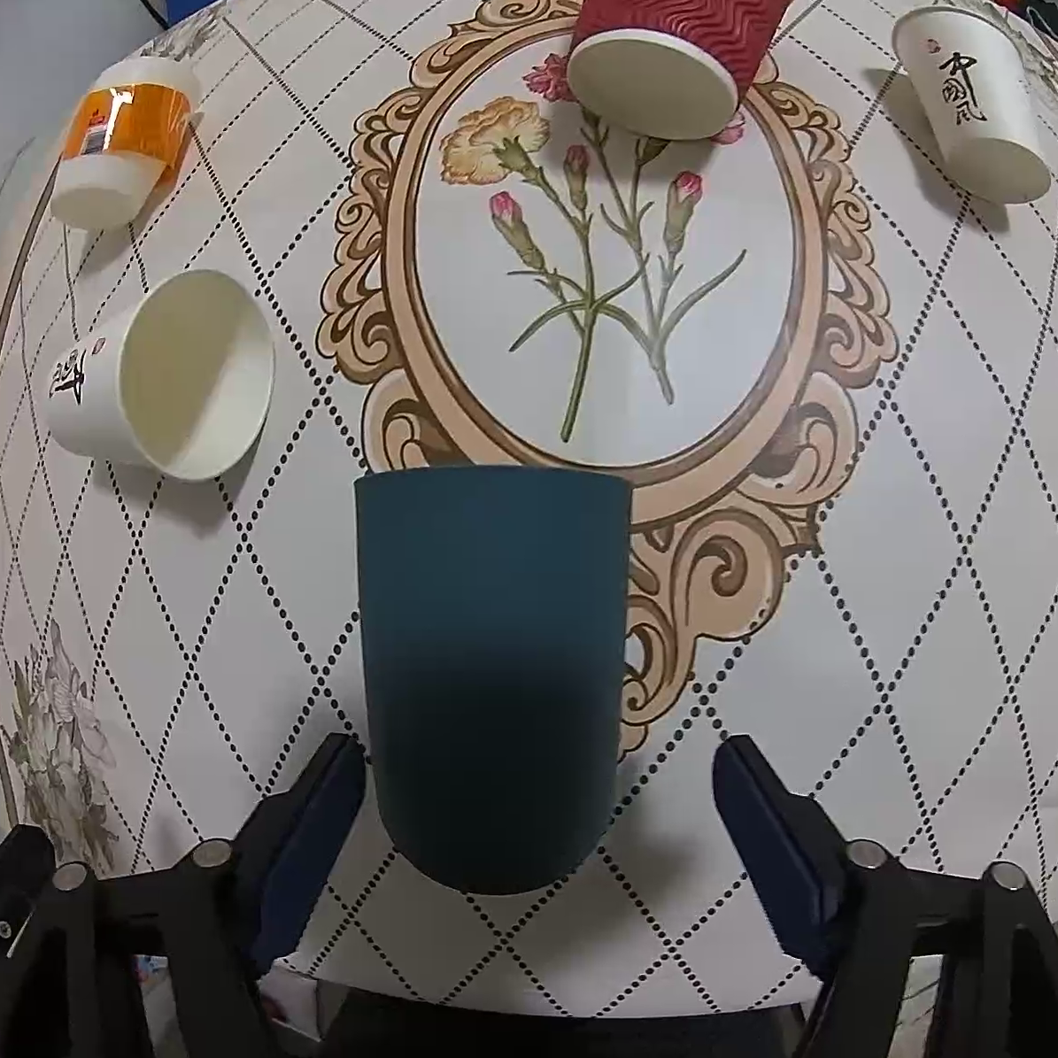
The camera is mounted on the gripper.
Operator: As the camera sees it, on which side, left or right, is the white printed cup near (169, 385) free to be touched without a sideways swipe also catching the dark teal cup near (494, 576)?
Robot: left
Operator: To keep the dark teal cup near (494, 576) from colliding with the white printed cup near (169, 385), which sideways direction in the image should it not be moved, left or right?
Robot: left
